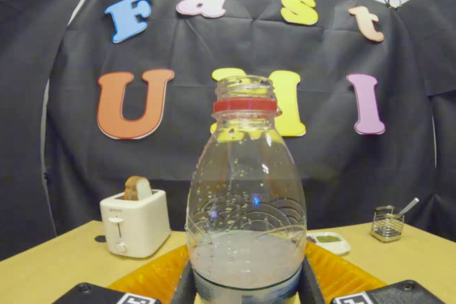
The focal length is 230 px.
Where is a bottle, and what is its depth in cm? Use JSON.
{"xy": [246, 215], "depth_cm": 8.7}
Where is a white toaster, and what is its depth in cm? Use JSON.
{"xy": [134, 218], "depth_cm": 45.7}
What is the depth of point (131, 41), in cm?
78.5
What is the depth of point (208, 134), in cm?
78.0
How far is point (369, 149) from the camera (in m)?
0.839
